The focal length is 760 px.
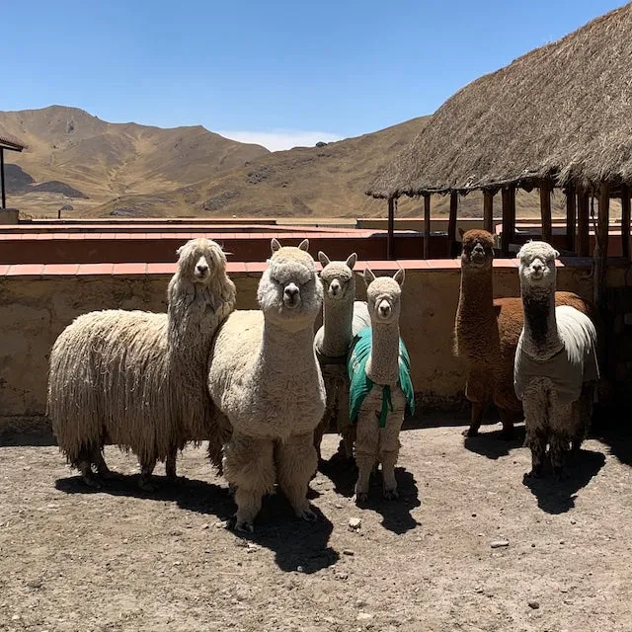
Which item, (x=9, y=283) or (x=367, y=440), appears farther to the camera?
(x=9, y=283)

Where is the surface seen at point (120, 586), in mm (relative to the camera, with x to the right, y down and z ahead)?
(-945, 1308, 3666)

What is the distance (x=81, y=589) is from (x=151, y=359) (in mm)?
1616

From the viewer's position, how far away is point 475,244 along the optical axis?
571 cm

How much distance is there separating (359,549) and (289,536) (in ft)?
1.36

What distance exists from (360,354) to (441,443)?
147 cm

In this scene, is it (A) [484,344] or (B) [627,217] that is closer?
(A) [484,344]

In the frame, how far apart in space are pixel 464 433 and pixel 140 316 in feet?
9.09

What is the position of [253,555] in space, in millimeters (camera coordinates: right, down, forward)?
(-336, 1284, 4059)

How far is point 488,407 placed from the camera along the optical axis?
6621 mm

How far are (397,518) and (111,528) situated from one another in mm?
1690

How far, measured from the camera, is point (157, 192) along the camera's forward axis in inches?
2724

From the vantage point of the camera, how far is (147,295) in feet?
20.5

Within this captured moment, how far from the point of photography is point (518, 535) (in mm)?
4359

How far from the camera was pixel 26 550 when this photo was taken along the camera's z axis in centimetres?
401

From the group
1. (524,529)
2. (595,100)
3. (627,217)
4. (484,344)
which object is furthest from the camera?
(627,217)

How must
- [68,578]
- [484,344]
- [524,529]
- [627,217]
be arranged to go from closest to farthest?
1. [68,578]
2. [524,529]
3. [484,344]
4. [627,217]

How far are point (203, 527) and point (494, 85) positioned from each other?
10.1 meters

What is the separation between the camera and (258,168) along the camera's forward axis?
63250mm

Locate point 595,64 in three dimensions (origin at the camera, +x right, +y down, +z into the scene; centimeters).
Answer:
(332, -298, 897)

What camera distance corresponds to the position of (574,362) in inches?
201

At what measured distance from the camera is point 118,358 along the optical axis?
4910 millimetres
